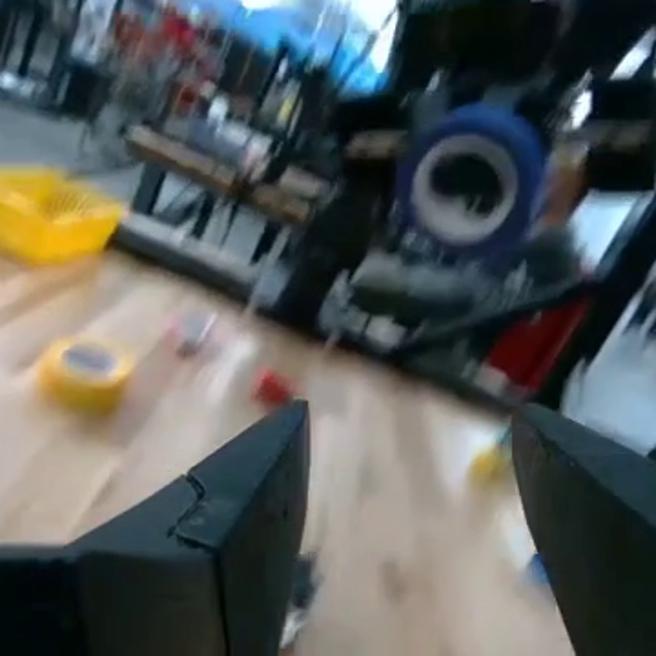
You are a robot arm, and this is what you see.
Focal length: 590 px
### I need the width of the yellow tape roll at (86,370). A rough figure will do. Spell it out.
six centimetres

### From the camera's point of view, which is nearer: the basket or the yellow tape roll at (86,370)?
the yellow tape roll

